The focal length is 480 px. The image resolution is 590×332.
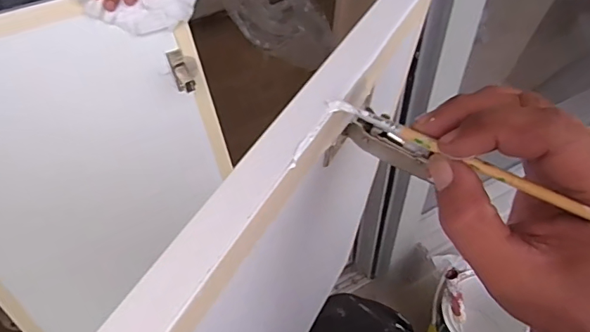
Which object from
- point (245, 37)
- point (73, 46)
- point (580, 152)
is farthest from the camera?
point (245, 37)

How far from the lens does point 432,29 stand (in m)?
0.58

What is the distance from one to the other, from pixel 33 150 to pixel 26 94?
0.288ft

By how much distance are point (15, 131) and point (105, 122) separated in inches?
4.70

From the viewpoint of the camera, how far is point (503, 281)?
0.670 ft

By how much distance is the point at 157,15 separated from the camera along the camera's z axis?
700mm

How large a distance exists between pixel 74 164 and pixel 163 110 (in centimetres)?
16.4

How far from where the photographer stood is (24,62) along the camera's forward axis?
0.68 meters

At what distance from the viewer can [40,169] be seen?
0.76 meters

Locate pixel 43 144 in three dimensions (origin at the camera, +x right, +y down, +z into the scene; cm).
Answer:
(-37.2, -2.9, 74.9)

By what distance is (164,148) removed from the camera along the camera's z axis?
0.82 meters

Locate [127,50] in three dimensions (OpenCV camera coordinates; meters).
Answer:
(-0.235, -0.161, 0.717)

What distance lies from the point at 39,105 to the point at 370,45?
0.59 m

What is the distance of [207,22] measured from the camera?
1.58 metres

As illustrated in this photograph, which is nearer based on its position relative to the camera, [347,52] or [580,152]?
[580,152]

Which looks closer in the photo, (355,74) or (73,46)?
(355,74)

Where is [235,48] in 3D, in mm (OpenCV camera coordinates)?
(-186, -374, 1617)

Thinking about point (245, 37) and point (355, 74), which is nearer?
point (355, 74)

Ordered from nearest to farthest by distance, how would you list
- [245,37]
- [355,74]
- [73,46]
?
[355,74] < [73,46] < [245,37]

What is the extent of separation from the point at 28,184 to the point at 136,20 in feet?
0.99

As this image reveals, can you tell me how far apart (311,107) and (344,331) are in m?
0.42

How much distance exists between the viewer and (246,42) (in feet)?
5.30

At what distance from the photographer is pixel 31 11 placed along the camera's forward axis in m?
0.65
